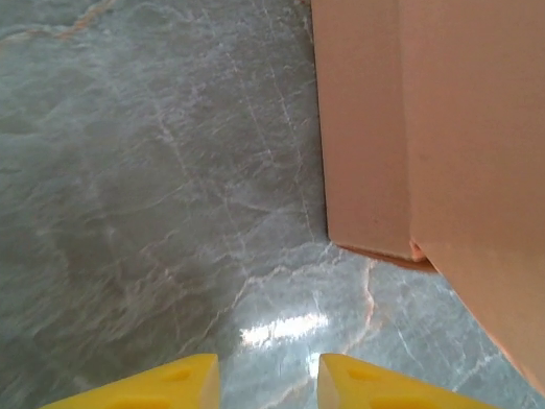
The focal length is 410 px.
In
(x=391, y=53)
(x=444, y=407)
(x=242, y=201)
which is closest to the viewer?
(x=444, y=407)

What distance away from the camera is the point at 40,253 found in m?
0.089

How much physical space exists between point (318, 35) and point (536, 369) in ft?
0.309

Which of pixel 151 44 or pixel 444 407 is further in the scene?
pixel 151 44

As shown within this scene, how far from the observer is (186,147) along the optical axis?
103 millimetres

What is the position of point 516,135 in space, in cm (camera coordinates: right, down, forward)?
(3.8, -1.1, 6.6)

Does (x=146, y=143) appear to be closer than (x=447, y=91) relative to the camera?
No

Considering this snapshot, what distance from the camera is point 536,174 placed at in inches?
2.50

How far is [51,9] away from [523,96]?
0.307 feet

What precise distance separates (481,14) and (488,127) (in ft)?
0.060

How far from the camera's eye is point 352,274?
128mm

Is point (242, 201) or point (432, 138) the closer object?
point (432, 138)

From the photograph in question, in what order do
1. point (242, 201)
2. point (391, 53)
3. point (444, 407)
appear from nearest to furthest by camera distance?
point (444, 407)
point (391, 53)
point (242, 201)

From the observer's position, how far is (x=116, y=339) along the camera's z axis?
9.6cm

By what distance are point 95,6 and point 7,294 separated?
0.219ft

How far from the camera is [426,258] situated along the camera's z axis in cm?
8.8

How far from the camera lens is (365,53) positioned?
9.7 cm

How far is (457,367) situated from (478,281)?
9.5 centimetres

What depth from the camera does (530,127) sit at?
0.208ft

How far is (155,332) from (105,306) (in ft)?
0.046

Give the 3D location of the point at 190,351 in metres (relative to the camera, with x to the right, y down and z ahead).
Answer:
(-0.021, 0.038, 0.105)

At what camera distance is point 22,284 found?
0.285 ft

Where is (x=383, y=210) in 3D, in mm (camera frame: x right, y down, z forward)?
(26, 1, 96)
